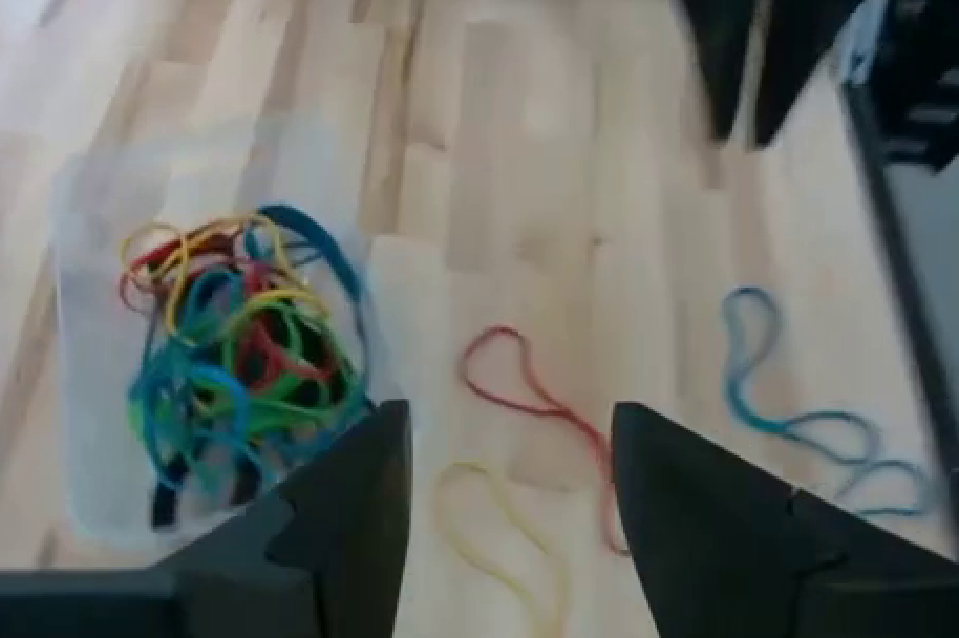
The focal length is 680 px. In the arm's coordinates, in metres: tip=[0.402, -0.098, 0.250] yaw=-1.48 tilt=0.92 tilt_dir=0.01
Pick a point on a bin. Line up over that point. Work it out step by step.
Bin: pixel (91, 244)
Where the gripper would land: (426, 632)
Gap right in the picture ~ -0.201 m
Gap up in the picture ~ 0.205 m
Picture right, in the arm's axes = (cos(yaw), sin(yaw)) = (cos(-1.48), sin(-1.48)) = (0.091, -0.996)
Picture up, in the arm's axes = (-sin(yaw), cos(yaw)) = (0.996, 0.091)
Move = gap right * picture right + gap up * picture up = -0.201 * (0.091, -0.996) + 0.205 * (0.996, 0.091) = (0.186, 0.219) m
New position = tip + move = (0.402, -0.098) + (0.186, 0.219) = (0.588, 0.121) m
Distance to move = sqrt(0.186**2 + 0.219**2) = 0.287 m
Lined up to begin with (within 0.02 m)? 0.287 >= 0.02, so no
